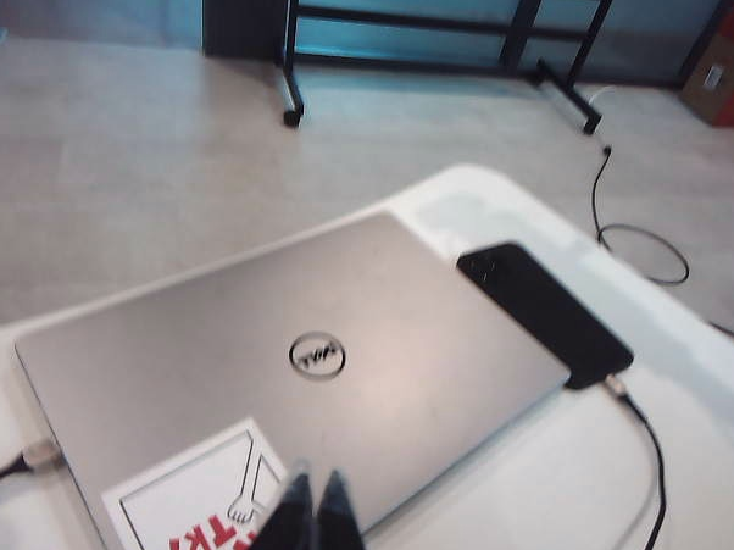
- The surface at column 187, row 66 closer than 4.6 m to the lens?
= yes
- The surface at column 106, row 234 closer than 1.9 m to the lens?
= yes
- The surface at column 440, row 285 closer than 1 m to the lens?
= yes
